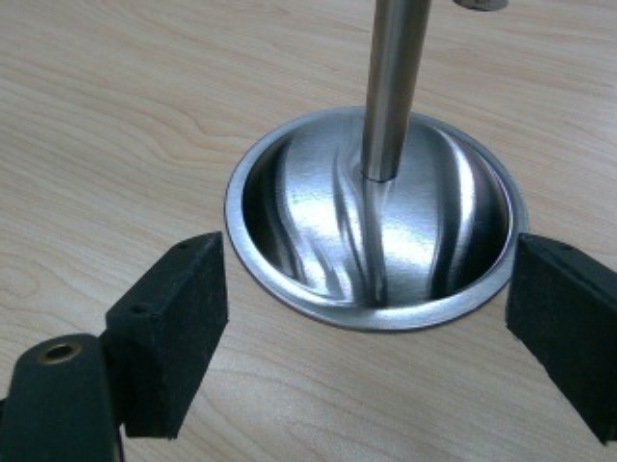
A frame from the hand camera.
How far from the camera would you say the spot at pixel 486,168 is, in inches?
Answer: 8.3 inches
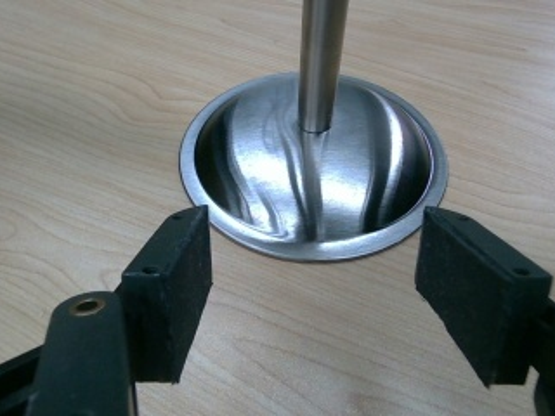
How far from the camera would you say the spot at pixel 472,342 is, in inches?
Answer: 3.0 inches
